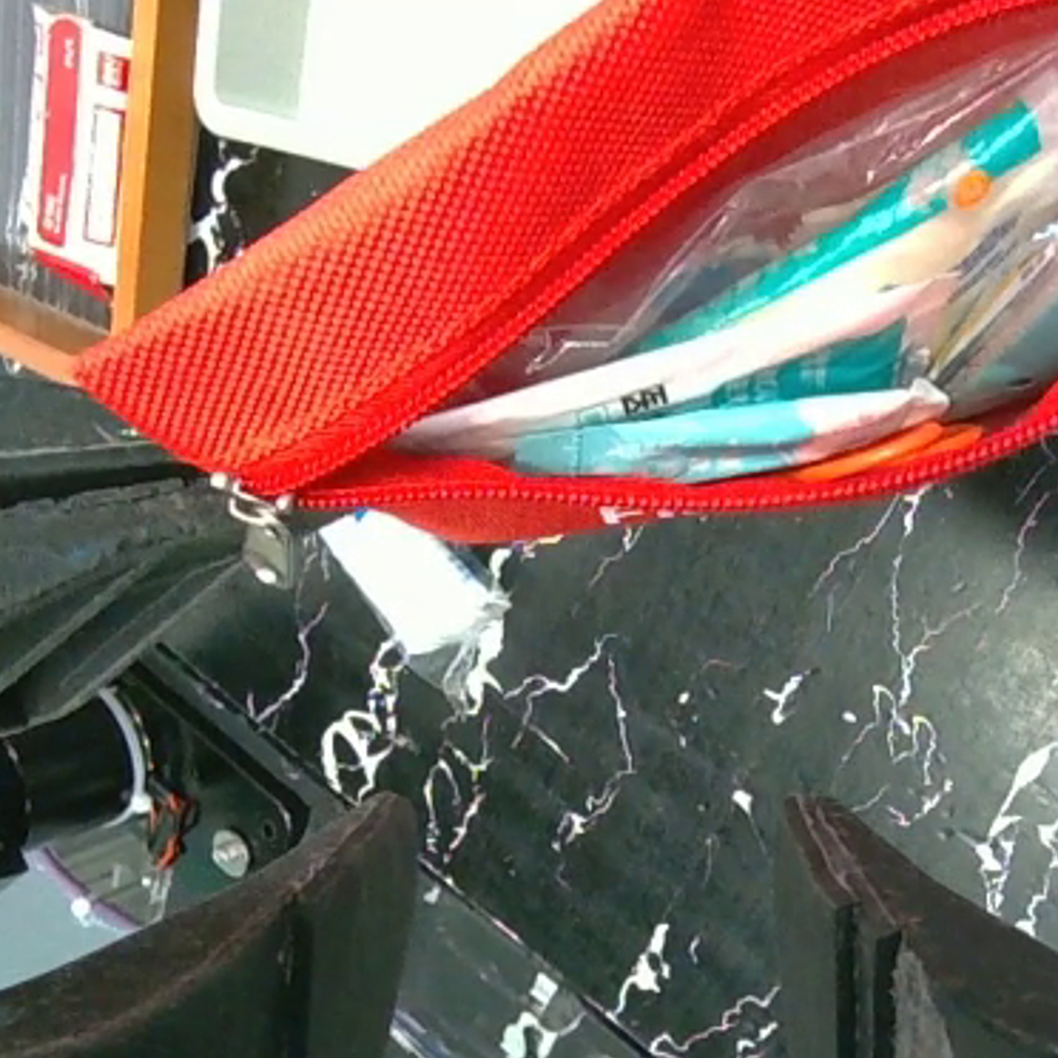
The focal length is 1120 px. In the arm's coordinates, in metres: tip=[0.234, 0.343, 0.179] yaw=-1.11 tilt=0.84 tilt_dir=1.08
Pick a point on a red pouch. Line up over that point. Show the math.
Red pouch: pixel (681, 137)
Spot straight below the gripper: (949, 635)
Offset right in the picture ~ 0.008 m (measured in the arm's xy plane; from this camera angle, the point appears left of the landing spot)
Offset up in the picture ~ 0.083 m
Picture right, in the arm's axes = (cos(yaw), sin(yaw)) = (cos(-1.11), sin(-1.11)) = (0.445, -0.896)
Picture up, in the arm's axes = (-sin(yaw), cos(yaw)) = (0.896, 0.445)
Move = offset right * picture right + offset up * picture up = 0.008 * (0.445, -0.896) + 0.083 * (0.896, 0.445) = (0.078, 0.030) m
Target = tip + move = (0.234, 0.343) + (0.078, 0.030) = (0.312, 0.373) m
Length of the move = sqrt(0.078**2 + 0.030**2) = 0.084 m
Lined up before the move (within 0.02 m)? 0.084 >= 0.02, so no
